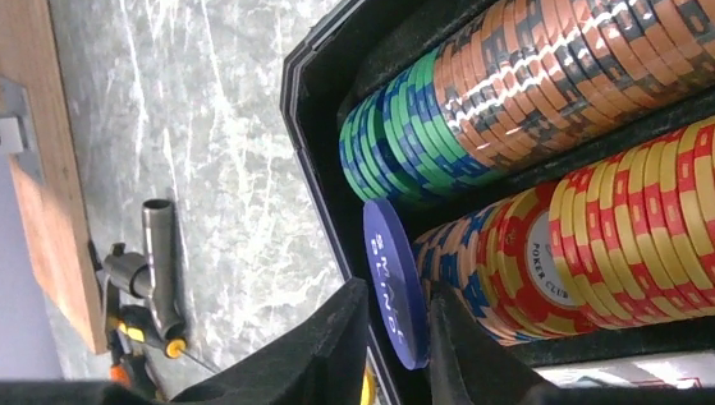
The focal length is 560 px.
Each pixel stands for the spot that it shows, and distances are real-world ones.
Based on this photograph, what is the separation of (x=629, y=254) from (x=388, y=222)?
5.8cm

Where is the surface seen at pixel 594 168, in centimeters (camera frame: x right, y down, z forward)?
(5.4, -0.8, 12.1)

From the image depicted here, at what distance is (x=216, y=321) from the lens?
38.6cm

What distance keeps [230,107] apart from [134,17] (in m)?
0.120

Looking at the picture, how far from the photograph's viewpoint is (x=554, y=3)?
109mm

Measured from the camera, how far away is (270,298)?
1.056ft

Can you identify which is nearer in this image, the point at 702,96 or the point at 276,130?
the point at 702,96

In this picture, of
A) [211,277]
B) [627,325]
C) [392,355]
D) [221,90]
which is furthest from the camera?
[211,277]

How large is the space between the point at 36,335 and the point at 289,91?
2.803 ft

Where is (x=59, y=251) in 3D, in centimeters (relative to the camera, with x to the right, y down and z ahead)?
(-31.4, 5.2, 62.3)

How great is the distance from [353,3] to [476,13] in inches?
1.24

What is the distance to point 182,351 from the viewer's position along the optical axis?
0.432 m

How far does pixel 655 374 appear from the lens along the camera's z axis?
0.415 ft

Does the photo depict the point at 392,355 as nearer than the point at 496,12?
No

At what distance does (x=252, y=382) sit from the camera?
7.9cm

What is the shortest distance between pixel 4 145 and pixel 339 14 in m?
0.555

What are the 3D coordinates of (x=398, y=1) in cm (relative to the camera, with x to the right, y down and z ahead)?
(1.1, -5.2, 14.5)

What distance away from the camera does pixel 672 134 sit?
108 mm

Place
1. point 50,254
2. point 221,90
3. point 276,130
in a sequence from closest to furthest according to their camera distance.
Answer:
1. point 276,130
2. point 221,90
3. point 50,254

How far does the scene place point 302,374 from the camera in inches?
3.22

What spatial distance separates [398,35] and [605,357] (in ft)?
0.341

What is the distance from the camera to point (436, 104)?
5.36 inches

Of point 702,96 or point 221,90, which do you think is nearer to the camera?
point 702,96
